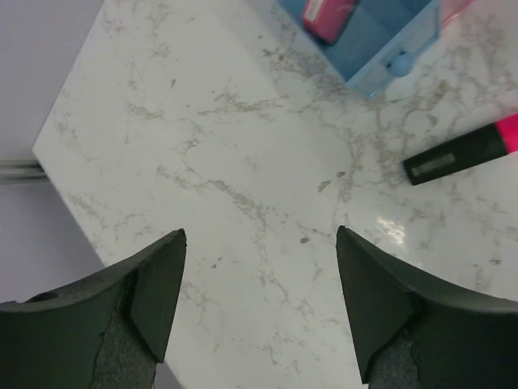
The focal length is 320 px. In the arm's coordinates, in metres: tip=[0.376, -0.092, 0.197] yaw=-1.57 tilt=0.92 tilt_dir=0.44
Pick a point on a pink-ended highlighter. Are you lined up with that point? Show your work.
Pink-ended highlighter: pixel (494, 141)
Where the gripper would land if lowered straight down: (354, 201)
Gap right in the image ~ 0.108 m
Gap up in the image ~ 0.052 m
Image right, in the arm's axes = (cos(yaw), sin(yaw)) = (cos(-1.57), sin(-1.57)) = (0.001, -1.000)
Image up, in the arm's axes = (-sin(yaw), cos(yaw)) = (1.000, 0.001)
Move = gap right * image right + gap up * image up = 0.108 * (0.001, -1.000) + 0.052 * (1.000, 0.001) = (0.052, -0.108) m
Target = tip + move = (0.376, -0.092) + (0.052, -0.108) = (0.428, -0.200) m
Distance to move = sqrt(0.052**2 + (-0.108)**2) = 0.120 m
Lined up (within 0.02 m)? 0.120 >= 0.02, so no
